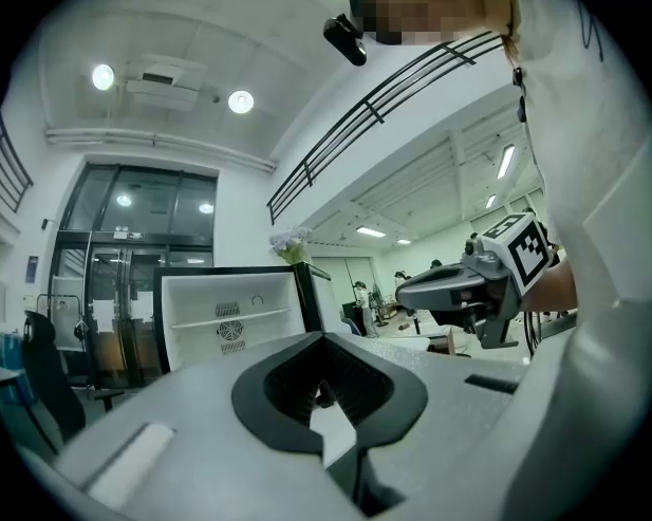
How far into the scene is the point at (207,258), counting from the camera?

287.2 cm.

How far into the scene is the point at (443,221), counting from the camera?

459.9 cm.

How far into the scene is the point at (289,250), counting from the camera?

50.6 cm.

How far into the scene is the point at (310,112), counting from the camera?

290.6 cm.

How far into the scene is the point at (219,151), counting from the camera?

299.8 cm.

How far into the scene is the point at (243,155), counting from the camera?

344.1 cm.

